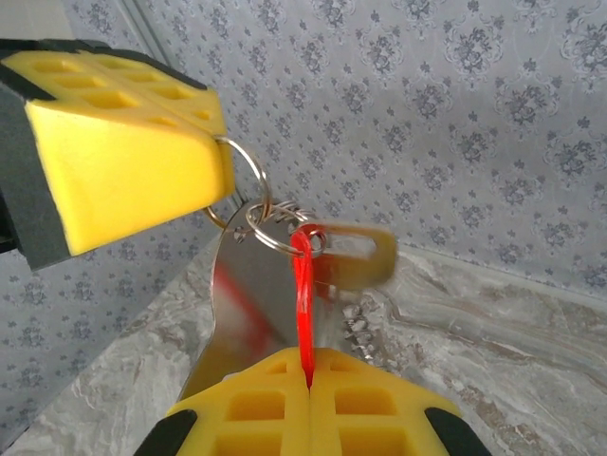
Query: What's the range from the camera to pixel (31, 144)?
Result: Approximately 7.9 cm.
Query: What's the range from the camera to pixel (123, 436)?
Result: Approximately 60.2 cm.
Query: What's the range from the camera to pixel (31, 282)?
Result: Approximately 67.7 cm.
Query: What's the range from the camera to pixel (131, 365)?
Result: Approximately 70.2 cm.
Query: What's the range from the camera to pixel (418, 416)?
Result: Approximately 6.1 cm.
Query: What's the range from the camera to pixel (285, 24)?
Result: Approximately 53.8 cm.
